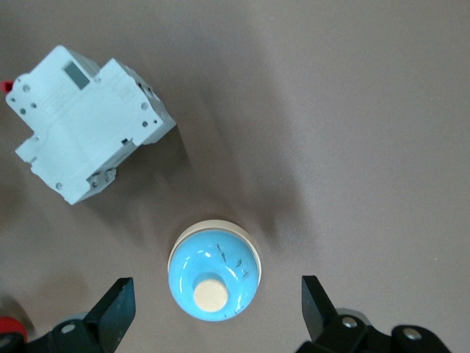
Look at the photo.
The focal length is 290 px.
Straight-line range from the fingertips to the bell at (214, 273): 0.5 cm.
